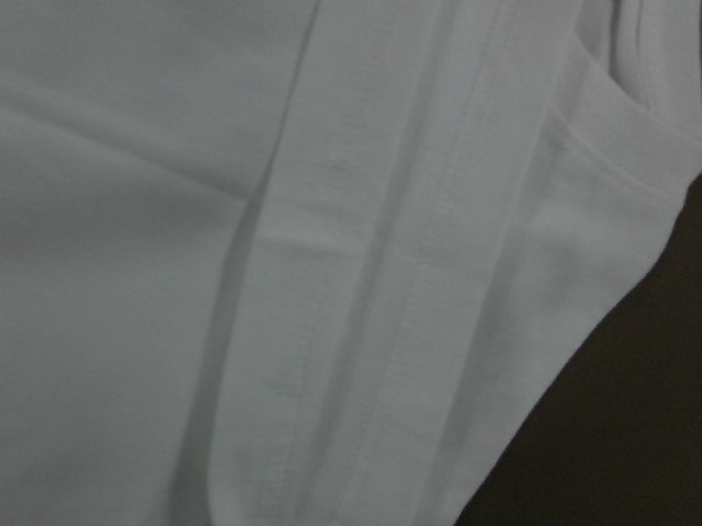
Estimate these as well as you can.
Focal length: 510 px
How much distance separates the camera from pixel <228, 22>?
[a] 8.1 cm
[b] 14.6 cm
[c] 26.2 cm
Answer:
b
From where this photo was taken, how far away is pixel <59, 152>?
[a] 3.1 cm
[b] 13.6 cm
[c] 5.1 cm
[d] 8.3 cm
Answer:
b
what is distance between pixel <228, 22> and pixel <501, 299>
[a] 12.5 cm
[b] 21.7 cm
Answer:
a
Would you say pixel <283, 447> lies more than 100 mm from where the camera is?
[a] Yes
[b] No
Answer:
a
